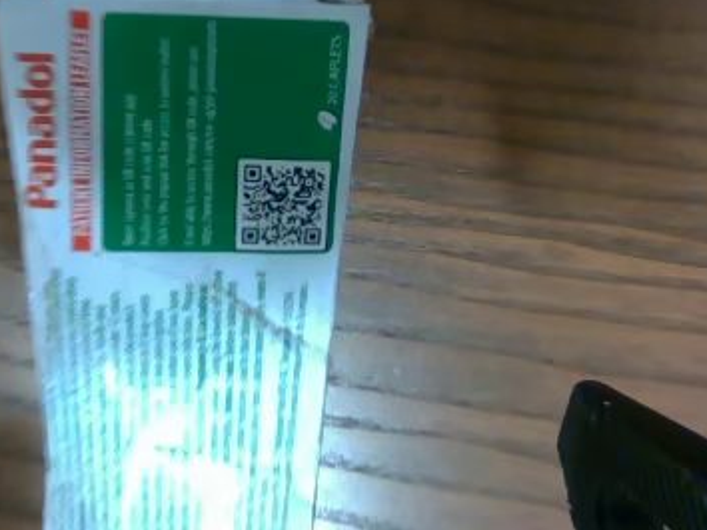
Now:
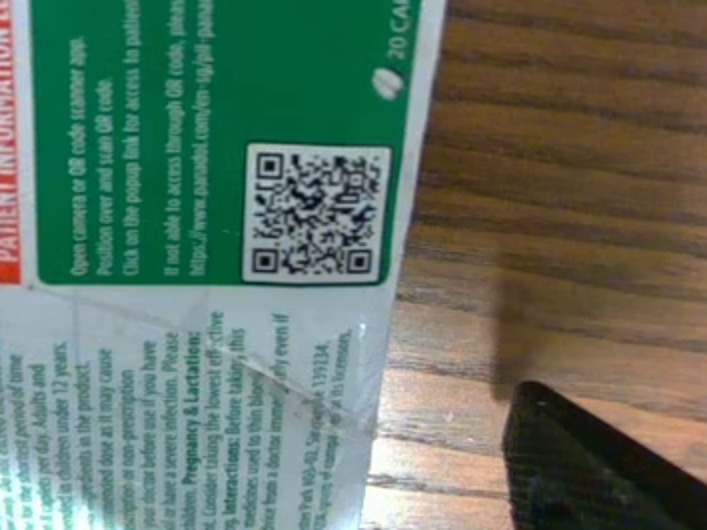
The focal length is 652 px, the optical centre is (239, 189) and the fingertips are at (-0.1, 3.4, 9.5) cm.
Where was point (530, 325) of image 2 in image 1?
[454, 297]
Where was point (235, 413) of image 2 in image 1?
[231, 341]
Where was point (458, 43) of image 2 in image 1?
[395, 91]
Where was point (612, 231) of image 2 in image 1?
[511, 225]
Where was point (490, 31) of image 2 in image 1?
[415, 82]
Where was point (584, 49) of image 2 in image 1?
[480, 94]
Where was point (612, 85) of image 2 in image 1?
[502, 119]
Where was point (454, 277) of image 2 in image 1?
[395, 260]
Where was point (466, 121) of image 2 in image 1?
[401, 144]
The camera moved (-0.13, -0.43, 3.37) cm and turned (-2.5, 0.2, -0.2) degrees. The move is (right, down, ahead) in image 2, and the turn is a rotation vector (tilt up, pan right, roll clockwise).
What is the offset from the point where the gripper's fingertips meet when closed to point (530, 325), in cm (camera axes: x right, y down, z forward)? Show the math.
Same point in image 1: (454, 297)
Lens distortion: small
Corrected for the turn = (454, 297) rotated by (2.5, -0.2, 0.2) degrees = (450, 269)
Parallax in x = 450 - 530 = -80 px
Pixels from centre = 450 - 239 = 211 px
Depth = (focal length × move right - pixels from centre × move ahead) / parallax = (652 × (-0.13) - 211 × 3.37) / (-80) = (-84.76 - 711.07) / (-80) = -795.83 / (-80) = 9.9 cm
Right of the camera = (x - centre x) × depth / focal length = (530 - 239) × 9.9 / 652 = 4.4 cm
Down from the camera = (y - centre y) × depth / focal length = (325 - 189) × 9.9 / 652 = 2.1 cm
Offset = (right, down, depth) - fingertips = (4.4, 2.1, 9.9) - (-0.1, 3.4, 9.5) = (4.5, -1.3, 0.4) cm
Between the fingers? maybe
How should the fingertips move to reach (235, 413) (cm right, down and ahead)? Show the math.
Same point in image 1: (231, 341)
Lens distortion: small
Corrected for the turn = (231, 341) rotated by (2.5, -0.2, 0.2) degrees = (228, 311)
Parallax in y = 311 - 413 = -102 px
Pixels from centre = 311 - 189 = 122 px
Depth = (focal length × move down - pixels from centre × move ahead) / parallax = (652 × (-0.43) - 122 × 3.37) / (-102) = (-280.36 - 411.14) / (-102) = -691.5 / (-102) = 6.8 cm
Right of the camera = (x - centre x) × depth / focal length = (235 - 239) × 6.8 / 652 = 0.0 cm
Down from the camera = (y - centre y) × depth / focal length = (413 - 189) × 6.8 / 652 = 2.3 cm
Offset = (right, down, depth) - fingertips = (0.0, 2.3, 6.8) - (-0.1, 3.4, 9.5) = (0.1, -1.1, -2.7) cm
Between the fingers? no
